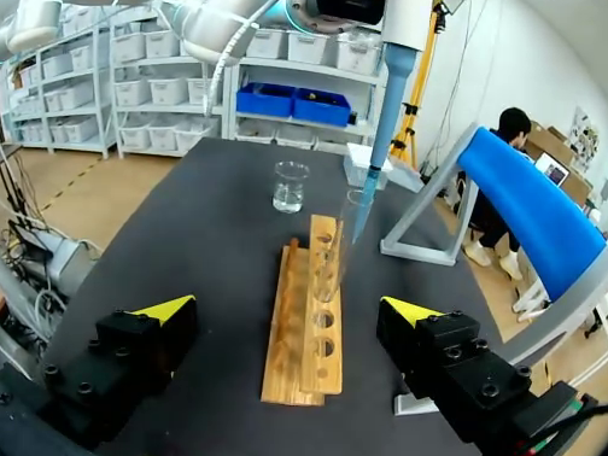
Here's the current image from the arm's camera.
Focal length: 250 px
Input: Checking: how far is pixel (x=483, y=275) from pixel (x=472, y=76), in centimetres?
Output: 193.7 cm.
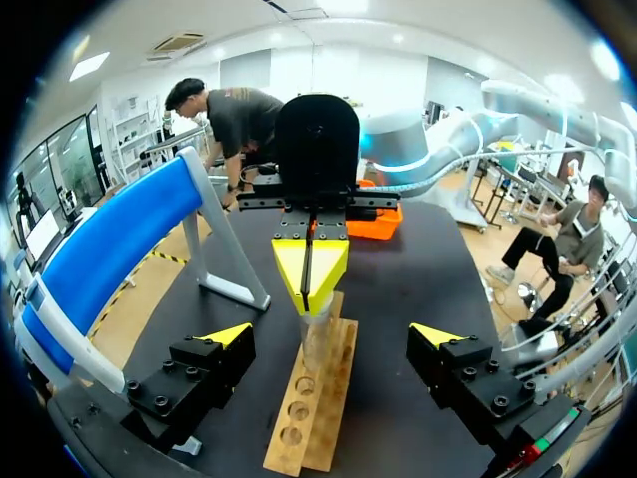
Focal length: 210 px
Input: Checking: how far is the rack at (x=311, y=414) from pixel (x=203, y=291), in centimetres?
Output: 31.9 cm.
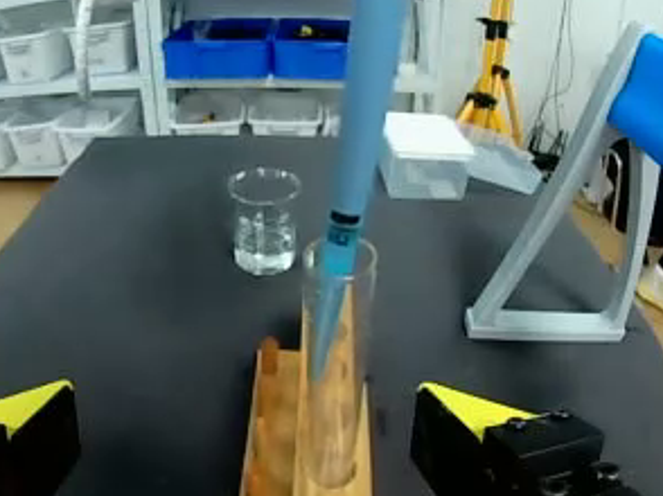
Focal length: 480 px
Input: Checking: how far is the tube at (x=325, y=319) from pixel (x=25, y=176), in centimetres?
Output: 252.5 cm.
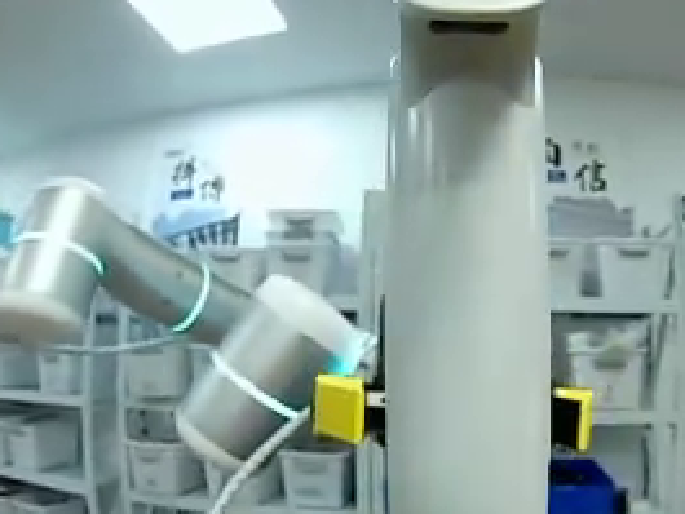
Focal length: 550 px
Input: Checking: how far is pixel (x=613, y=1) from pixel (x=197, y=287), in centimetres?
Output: 212.6 cm.
